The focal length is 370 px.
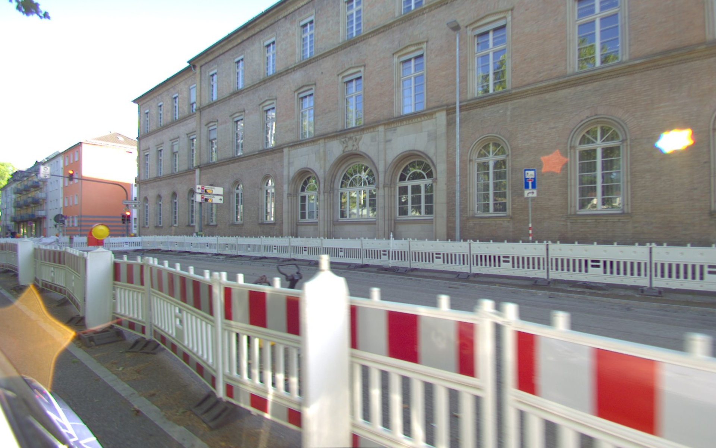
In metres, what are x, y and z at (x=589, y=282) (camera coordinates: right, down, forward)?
(6.09, 1.49, 9.57)

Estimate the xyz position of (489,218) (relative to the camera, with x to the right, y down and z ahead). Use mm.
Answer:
(4799, -155, 13042)

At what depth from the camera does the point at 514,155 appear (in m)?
12.5

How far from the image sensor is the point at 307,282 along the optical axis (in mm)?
11143

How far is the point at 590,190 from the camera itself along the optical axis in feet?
38.2

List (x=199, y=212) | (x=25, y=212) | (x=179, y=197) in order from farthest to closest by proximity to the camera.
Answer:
(x=25, y=212) > (x=179, y=197) > (x=199, y=212)

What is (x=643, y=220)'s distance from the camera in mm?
10256

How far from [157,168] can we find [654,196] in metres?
34.5

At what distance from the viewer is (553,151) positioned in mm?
11753

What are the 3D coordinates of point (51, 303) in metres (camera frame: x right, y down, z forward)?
(-6.03, 1.57, 7.45)

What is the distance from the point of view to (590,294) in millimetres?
8754

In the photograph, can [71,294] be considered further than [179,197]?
No

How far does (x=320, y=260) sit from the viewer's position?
616 inches

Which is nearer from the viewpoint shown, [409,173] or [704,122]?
[704,122]

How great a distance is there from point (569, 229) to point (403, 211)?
6.52 meters

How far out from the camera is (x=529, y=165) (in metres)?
11.9

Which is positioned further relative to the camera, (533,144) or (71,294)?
(533,144)

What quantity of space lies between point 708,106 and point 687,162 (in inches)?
55.5

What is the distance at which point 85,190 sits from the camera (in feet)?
152

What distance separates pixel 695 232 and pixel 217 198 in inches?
899

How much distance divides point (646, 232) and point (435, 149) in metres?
7.17

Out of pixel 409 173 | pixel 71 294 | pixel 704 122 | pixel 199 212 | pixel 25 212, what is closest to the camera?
pixel 71 294

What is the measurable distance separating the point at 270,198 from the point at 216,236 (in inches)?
241
